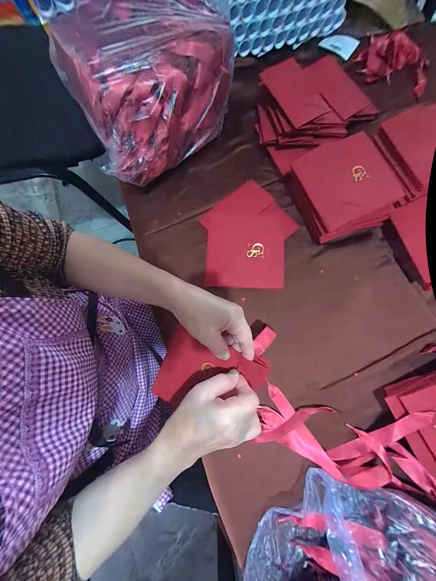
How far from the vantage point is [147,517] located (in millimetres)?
703

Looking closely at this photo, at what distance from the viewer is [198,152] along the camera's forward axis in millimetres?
444

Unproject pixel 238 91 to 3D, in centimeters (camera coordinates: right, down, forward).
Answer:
(4.8, -44.2, 49.7)

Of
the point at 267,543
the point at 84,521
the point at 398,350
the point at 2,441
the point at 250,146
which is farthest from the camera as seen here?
the point at 250,146

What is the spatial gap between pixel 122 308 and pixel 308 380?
14.70 inches

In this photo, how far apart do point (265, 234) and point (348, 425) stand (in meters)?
0.350

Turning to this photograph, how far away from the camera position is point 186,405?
239 mm

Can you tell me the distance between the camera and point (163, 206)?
427 millimetres

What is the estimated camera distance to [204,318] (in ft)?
0.805

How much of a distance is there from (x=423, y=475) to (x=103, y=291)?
1.755 ft

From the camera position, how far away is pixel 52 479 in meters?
0.186

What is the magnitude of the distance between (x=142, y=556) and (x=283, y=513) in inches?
30.87

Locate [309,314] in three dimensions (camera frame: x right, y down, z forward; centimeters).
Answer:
(16.7, 4.6, 38.0)

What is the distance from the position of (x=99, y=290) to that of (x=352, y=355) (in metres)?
0.424

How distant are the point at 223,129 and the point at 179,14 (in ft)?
0.534

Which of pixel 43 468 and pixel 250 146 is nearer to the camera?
pixel 43 468

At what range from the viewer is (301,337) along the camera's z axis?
37.5 centimetres

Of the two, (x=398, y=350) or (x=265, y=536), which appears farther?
(x=398, y=350)

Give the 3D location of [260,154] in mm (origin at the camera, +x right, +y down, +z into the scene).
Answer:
(88, -274, 444)

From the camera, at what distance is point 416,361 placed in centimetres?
35.4

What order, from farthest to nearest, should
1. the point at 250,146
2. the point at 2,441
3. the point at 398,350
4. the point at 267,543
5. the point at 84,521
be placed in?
the point at 250,146 → the point at 398,350 → the point at 267,543 → the point at 84,521 → the point at 2,441

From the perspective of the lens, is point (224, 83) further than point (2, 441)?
Yes

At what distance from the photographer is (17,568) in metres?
0.182
